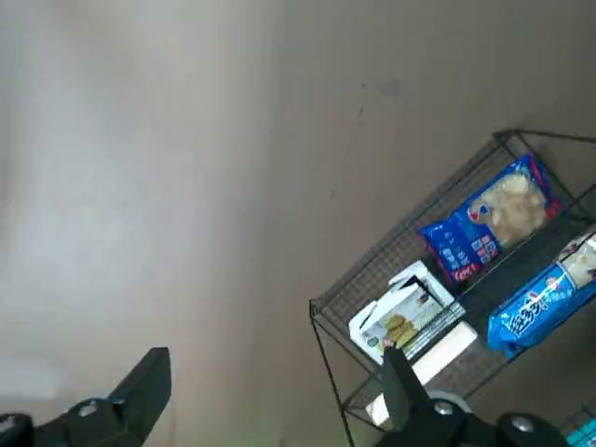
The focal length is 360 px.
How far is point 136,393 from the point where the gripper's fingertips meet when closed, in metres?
0.06

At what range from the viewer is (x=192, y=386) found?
2.086 feet

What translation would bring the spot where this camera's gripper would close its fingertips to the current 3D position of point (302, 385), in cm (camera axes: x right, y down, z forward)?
(1.4, 22.5, 47.2)

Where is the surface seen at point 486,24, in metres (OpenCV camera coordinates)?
(0.273, -0.293, 0.522)

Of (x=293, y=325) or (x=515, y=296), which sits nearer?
(x=515, y=296)

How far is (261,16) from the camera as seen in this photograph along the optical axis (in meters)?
0.53

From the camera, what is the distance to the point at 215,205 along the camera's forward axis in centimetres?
58.2

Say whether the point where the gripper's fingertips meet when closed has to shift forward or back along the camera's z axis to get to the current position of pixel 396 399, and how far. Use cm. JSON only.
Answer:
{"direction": "back", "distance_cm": 3.9}

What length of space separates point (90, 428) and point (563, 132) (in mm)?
671

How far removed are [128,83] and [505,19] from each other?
1.873 feet

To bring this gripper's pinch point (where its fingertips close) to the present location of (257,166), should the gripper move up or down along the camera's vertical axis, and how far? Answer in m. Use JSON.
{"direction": "up", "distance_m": 0.147}

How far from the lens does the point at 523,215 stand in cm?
52.4

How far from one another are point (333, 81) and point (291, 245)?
0.861 ft

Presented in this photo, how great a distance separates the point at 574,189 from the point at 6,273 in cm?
94.1

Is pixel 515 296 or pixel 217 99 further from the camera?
pixel 217 99

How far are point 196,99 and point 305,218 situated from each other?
25.2 cm

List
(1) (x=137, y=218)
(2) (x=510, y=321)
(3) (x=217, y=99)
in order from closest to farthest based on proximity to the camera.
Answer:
(2) (x=510, y=321) → (3) (x=217, y=99) → (1) (x=137, y=218)

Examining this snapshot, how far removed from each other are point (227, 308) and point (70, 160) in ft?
1.15

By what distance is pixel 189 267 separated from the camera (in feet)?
1.97

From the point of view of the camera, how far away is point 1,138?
57.4 cm

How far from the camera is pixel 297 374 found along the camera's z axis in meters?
0.62

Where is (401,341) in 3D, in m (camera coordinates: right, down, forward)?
(0.158, 0.179, 0.554)

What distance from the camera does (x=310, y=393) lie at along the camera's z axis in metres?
0.63

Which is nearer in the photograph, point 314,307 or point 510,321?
point 510,321

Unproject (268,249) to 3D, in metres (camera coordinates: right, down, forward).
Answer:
(-0.050, 0.039, 0.590)

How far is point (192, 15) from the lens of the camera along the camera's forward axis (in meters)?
0.53

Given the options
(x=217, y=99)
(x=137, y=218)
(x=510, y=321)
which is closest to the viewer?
(x=510, y=321)
